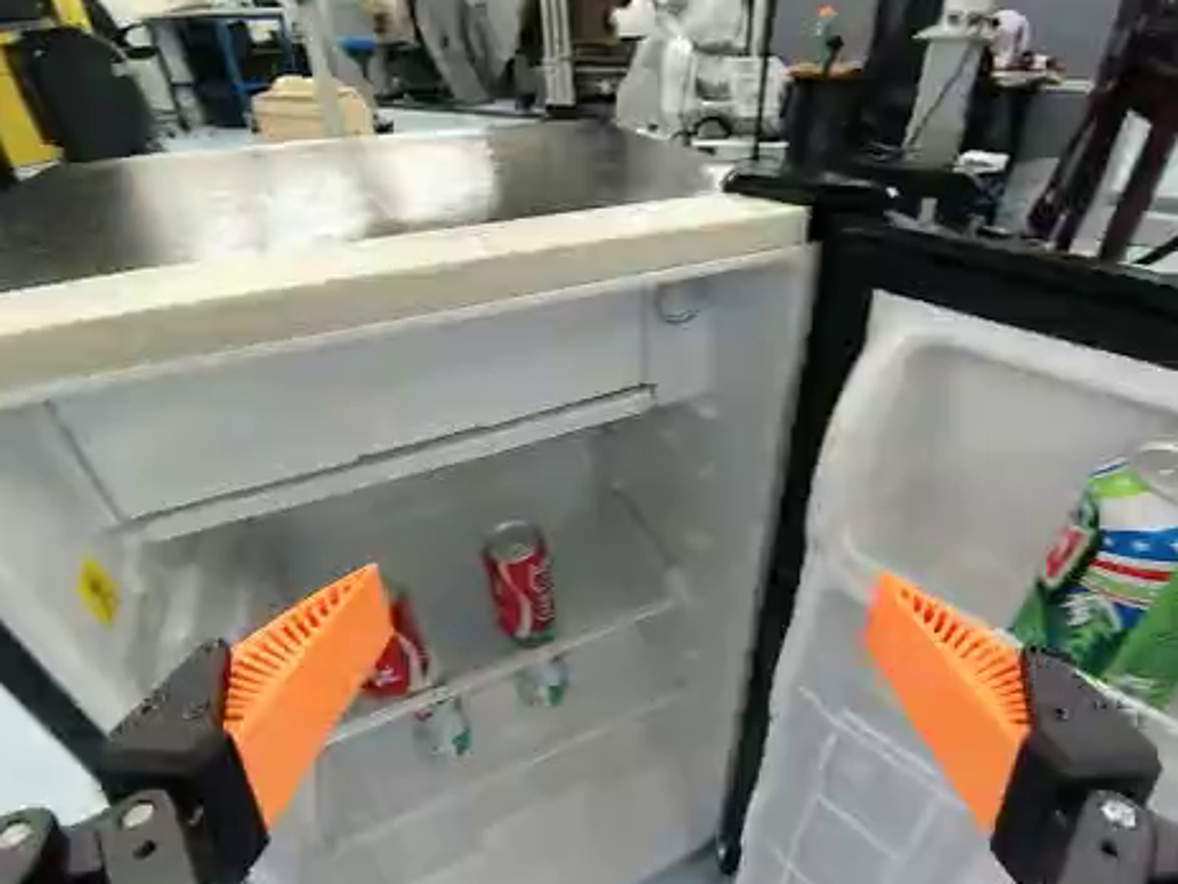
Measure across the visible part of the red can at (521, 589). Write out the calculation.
Physical size ~ 12.2 cm
Edge pixels: (509, 521), (532, 644)
Apparent size = sqrt((532 - 509)**2 + (644 - 521)**2) = 125 px
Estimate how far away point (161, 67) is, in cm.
563.9
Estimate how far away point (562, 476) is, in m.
0.806
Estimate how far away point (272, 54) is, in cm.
567.3
